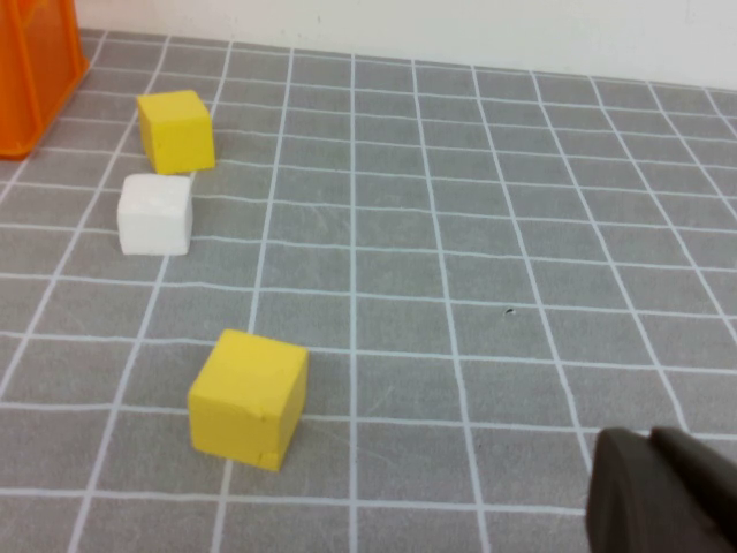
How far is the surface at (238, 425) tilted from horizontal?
88°

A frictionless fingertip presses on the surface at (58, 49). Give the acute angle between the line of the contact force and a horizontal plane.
2°

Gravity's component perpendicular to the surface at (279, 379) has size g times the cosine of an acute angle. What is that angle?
2°

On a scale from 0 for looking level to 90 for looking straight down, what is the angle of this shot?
40°

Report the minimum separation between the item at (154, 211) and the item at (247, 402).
0.096 m

